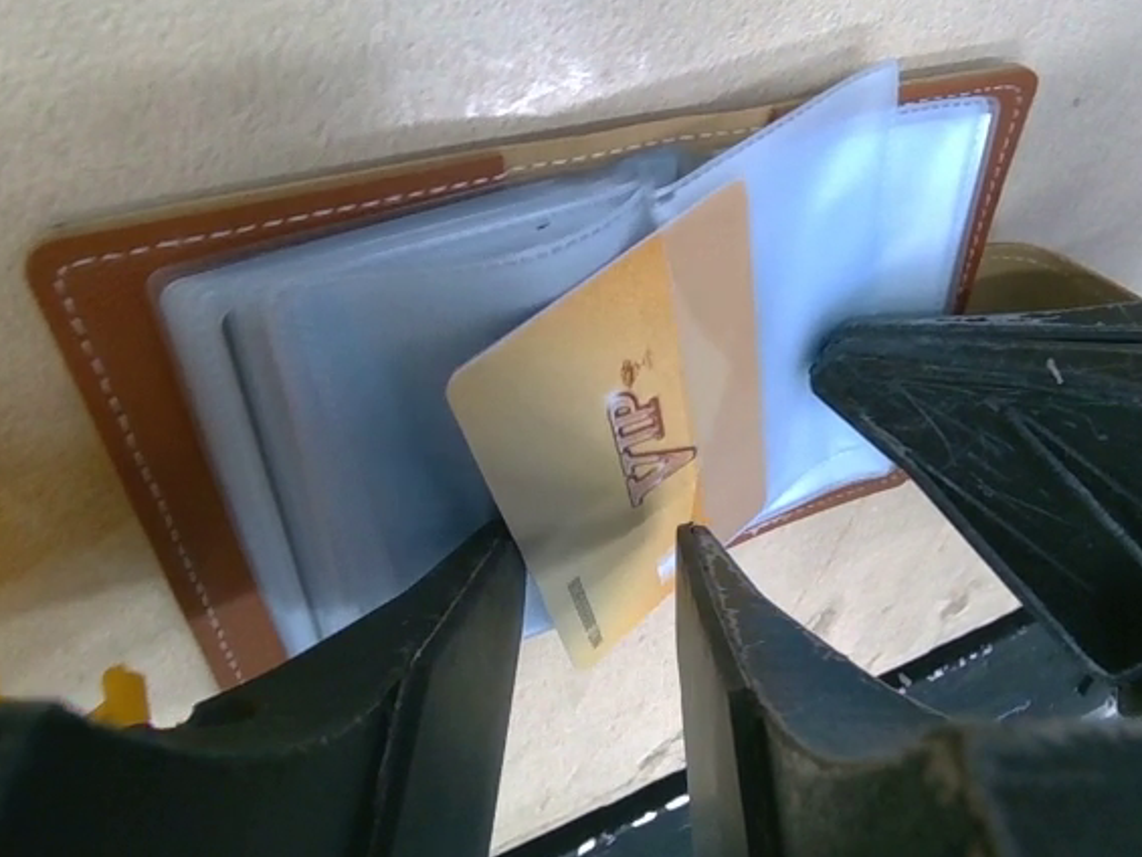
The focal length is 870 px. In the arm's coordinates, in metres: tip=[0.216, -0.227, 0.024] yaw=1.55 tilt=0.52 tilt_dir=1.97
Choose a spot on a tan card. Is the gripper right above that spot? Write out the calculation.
Tan card: pixel (607, 403)
Where the gripper would land: (591, 532)
Gap right in the picture ≈ 0.004 m
Gap up in the picture ≈ 0.025 m
Picture right, in the arm's axes = (cos(yaw), sin(yaw)) = (cos(1.55), sin(1.55)) = (0.021, 1.000)
Picture up, in the arm's axes = (-sin(yaw), cos(yaw)) = (-1.000, 0.021)
Move = gap right × picture right + gap up × picture up = 0.004 × (0.021, 1.000) + 0.025 × (-1.000, 0.021) = (-0.025, 0.005) m
New position = tip + move = (0.216, -0.227) + (-0.025, 0.005) = (0.191, -0.222) m
Length of the move = √((-0.025)² + 0.005²) = 0.025 m
Lined up (within 0.02 m)? 0.025 ≥ 0.02, so no
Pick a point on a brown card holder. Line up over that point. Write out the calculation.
Brown card holder: pixel (96, 265)
Where the gripper would land: (591, 532)
Gap right in the picture ≈ -0.057 m
Gap up in the picture ≈ 0.059 m
Picture right, in the arm's axes = (cos(yaw), sin(yaw)) = (cos(1.55), sin(1.55)) = (0.021, 1.000)
Picture up, in the arm's axes = (-sin(yaw), cos(yaw)) = (-1.000, 0.021)
Move = gap right × picture right + gap up × picture up = -0.057 × (0.021, 1.000) + 0.059 × (-1.000, 0.021) = (-0.060, -0.056) m
New position = tip + move = (0.216, -0.227) + (-0.060, -0.056) = (0.156, -0.283) m
Length of the move = √((-0.060)² + (-0.056)²) = 0.082 m
Lined up to begin with (within 0.02 m)? 0.082 ≥ 0.02, so no
